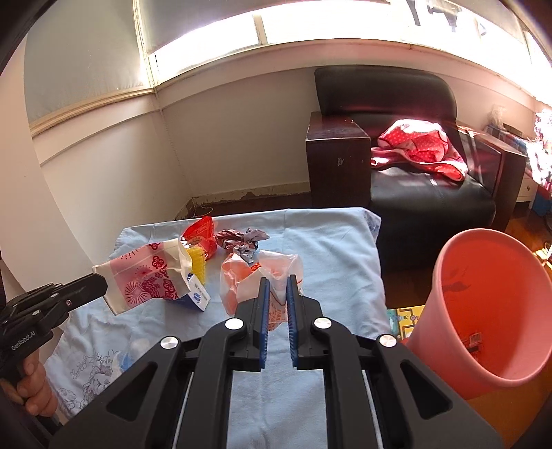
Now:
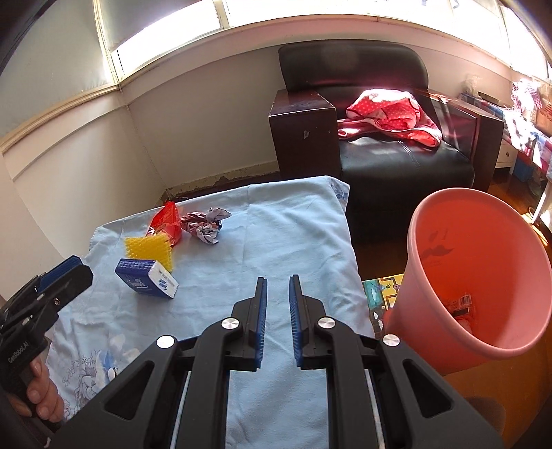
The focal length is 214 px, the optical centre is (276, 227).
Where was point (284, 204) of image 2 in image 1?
[319, 232]
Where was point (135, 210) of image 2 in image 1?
[160, 215]
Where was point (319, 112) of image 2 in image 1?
[355, 141]
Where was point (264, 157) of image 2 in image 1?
[293, 177]
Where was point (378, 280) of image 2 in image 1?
[397, 310]
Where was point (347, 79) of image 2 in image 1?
[380, 107]
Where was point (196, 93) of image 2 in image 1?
[231, 106]
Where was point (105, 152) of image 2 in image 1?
[136, 153]
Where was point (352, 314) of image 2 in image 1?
hidden
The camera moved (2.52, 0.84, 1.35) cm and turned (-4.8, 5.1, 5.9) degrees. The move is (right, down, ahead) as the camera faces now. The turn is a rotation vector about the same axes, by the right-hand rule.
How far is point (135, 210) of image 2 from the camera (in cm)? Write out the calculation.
Same point in image 1: (160, 215)
Lens distortion: too large to triangulate
Depth by eye: about 111.0 cm
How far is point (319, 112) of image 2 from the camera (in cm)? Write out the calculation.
Same point in image 1: (355, 141)
Lens distortion: too large to triangulate
Depth by eye: about 48.6 cm
